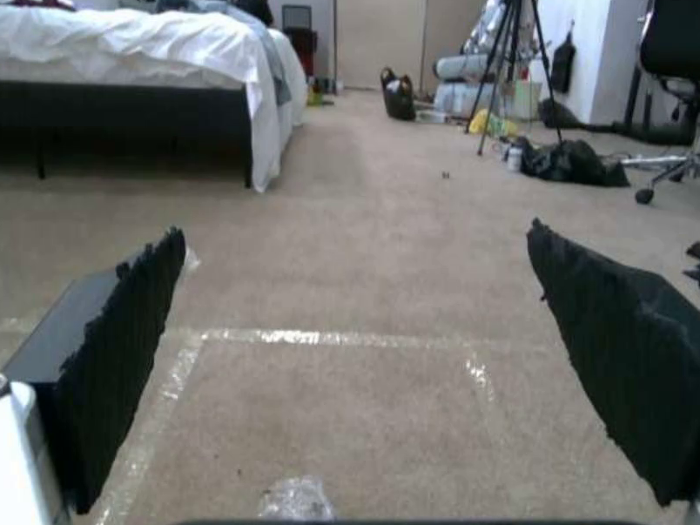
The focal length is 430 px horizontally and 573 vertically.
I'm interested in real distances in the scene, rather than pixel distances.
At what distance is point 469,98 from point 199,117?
2665mm

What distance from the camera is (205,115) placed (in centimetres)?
182.3

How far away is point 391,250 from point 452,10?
16.496 ft

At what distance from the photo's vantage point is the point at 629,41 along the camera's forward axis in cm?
341.7

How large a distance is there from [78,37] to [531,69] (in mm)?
3666

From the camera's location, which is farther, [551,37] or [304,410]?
[551,37]

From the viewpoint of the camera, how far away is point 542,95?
4000mm

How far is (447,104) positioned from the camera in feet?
12.71

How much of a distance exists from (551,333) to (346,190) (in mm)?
1091

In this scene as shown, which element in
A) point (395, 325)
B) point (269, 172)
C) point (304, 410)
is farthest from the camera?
point (269, 172)

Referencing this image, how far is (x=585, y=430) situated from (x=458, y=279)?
0.52 m

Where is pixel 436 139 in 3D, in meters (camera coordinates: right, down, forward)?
(0.608, -0.658, 3.027)

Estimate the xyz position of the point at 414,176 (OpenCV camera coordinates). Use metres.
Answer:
(0.331, -0.338, 2.206)

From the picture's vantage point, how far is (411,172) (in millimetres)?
2236

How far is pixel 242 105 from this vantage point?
5.937 feet

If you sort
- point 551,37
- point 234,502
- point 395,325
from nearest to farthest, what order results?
1. point 234,502
2. point 395,325
3. point 551,37

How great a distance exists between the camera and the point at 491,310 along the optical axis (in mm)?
1133

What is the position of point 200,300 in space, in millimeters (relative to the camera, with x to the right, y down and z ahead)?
(-387, 73, 1082)

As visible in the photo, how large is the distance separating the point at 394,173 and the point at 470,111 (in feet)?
6.02

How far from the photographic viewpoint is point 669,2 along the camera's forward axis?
2083 millimetres

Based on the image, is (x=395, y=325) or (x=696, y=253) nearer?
(x=395, y=325)

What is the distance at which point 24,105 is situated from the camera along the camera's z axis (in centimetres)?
177.4

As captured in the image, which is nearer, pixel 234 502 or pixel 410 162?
pixel 234 502
